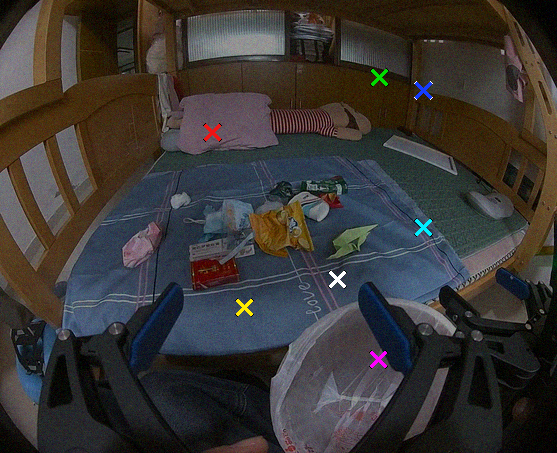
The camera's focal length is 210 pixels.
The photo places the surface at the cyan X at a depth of 49.3 cm.
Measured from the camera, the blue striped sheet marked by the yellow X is 34.6 cm away.
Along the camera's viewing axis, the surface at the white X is 38.5 cm out.
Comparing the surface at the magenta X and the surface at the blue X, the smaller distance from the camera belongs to the surface at the magenta X.
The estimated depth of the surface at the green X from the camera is 126.0 cm.
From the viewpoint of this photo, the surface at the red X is 92.7 cm away.
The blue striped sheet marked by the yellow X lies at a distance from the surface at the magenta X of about 27.2 cm.
